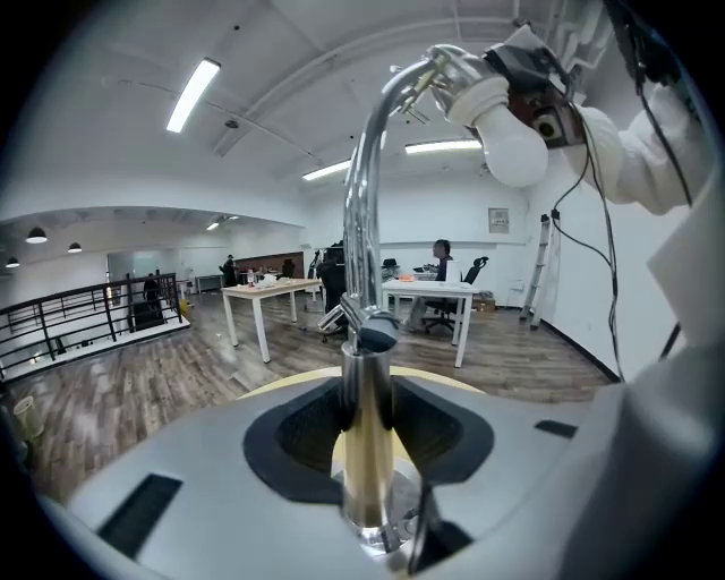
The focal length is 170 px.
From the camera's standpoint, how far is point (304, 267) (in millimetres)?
5011

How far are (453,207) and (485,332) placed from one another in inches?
105.85

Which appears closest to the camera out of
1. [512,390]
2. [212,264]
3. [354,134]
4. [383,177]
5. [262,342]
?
[512,390]

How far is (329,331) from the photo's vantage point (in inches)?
95.08

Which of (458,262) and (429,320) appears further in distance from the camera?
(429,320)

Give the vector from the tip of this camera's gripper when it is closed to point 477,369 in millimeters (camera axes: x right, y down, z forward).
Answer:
(1072, 699, 1270)

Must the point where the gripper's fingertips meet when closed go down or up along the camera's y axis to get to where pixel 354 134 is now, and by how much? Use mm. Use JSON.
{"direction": "up", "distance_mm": 2897}

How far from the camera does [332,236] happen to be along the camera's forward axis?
4550mm

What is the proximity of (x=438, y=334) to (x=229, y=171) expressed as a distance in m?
4.923

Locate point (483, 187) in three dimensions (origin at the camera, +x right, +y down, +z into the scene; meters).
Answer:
(2.565, -2.252, 2.927)

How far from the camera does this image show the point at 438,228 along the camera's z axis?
3.501 m

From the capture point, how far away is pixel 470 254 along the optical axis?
11.053 feet

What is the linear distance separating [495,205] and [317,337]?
14.025 ft

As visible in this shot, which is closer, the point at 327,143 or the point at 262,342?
the point at 262,342

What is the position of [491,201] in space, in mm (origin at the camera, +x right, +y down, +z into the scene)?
(2713, -1941, 2924)

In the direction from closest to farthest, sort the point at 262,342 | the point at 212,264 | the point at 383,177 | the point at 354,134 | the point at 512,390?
the point at 512,390 → the point at 262,342 → the point at 354,134 → the point at 383,177 → the point at 212,264

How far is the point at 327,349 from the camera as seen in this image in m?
1.907

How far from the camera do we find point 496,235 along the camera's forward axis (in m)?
3.021

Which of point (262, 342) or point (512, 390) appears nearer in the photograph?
point (512, 390)

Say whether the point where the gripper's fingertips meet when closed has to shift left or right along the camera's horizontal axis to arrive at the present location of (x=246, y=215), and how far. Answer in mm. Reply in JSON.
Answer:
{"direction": "left", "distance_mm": 2594}

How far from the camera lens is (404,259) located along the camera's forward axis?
13.094 ft

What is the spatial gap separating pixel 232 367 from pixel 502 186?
5.429 metres

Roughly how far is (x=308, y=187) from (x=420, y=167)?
295.3cm

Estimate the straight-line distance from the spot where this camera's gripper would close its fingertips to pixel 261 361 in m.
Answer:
1.944

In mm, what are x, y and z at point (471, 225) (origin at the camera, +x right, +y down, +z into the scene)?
(2314, -1414, 3209)

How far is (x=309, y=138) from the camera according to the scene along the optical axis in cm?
249.1

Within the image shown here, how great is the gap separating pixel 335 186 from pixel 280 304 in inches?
134.72
